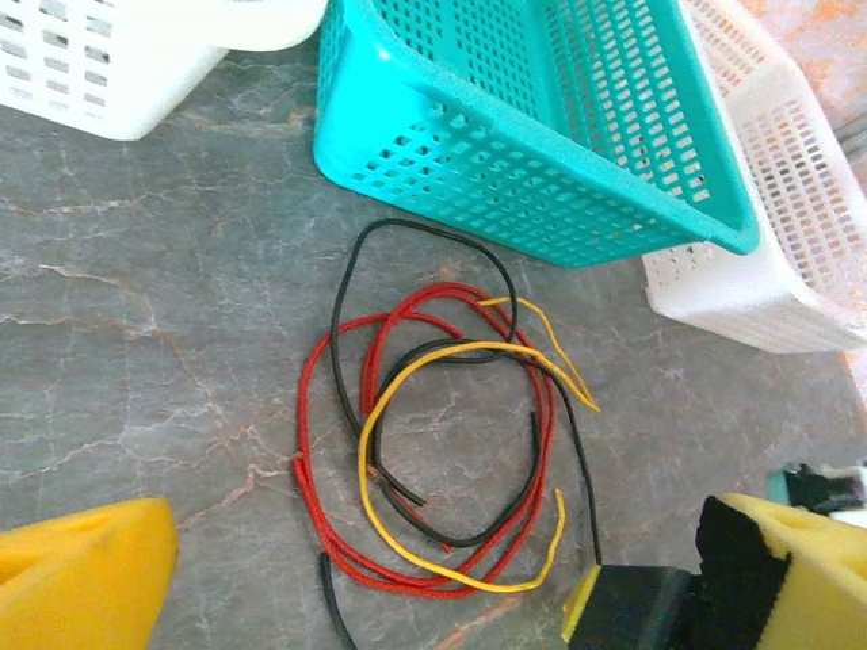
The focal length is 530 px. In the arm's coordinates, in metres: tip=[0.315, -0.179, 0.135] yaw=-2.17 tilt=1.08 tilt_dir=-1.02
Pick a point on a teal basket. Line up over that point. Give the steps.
Teal basket: pixel (447, 149)
Going straight down, the gripper lands at: (224, 563)
Error right in the image ≈ 0.045 m
Error up in the image ≈ 0.158 m
Image right, in the arm's axes = (cos(yaw), sin(yaw)) = (cos(-2.17), sin(-2.17)) = (-0.564, -0.826)
Image up, in the arm's axes = (-sin(yaw), cos(yaw)) = (0.826, -0.564)
Move = error right × image right + error up × image up = 0.045 × (-0.564, -0.826) + 0.158 × (0.826, -0.564) = (0.105, -0.126) m
Goal = tip + move = (0.315, -0.179) + (0.105, -0.126) = (0.420, -0.305) m
Distance to move = √(0.105² + (-0.126)²) = 0.164 m
Lined up to begin with (within 0.02 m)? 0.164 ≥ 0.02, so no
